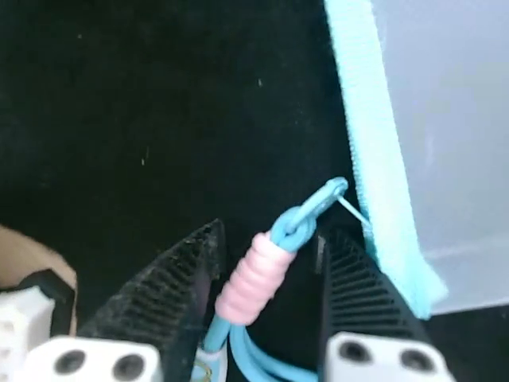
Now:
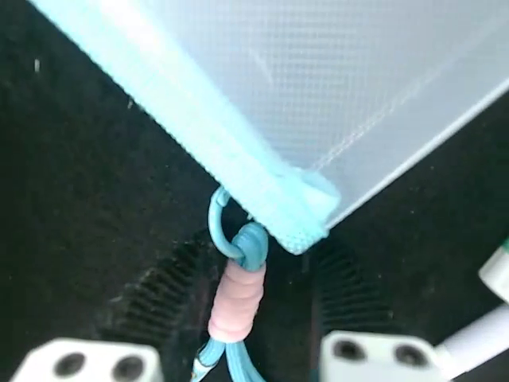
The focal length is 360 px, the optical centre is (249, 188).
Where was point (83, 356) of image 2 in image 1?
on the gripper
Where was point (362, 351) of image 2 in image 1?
on the gripper
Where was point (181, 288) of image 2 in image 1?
on the gripper
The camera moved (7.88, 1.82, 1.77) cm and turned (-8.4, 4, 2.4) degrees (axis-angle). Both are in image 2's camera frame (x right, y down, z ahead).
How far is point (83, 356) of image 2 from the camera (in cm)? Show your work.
Same point in image 1: it moves with the camera, so can't triangulate
Depth ≈ 7.3 cm
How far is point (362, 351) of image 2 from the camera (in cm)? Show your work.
Same point in image 1: it moves with the camera, so can't triangulate
Depth ≈ 7.5 cm
